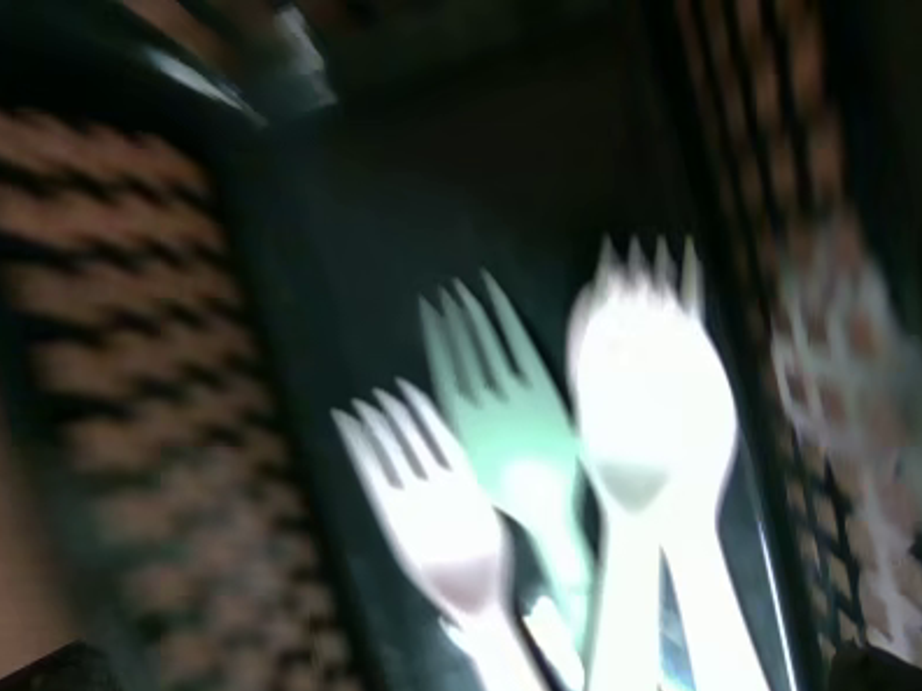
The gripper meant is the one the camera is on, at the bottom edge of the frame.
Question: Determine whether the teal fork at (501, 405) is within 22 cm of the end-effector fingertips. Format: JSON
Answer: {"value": true}

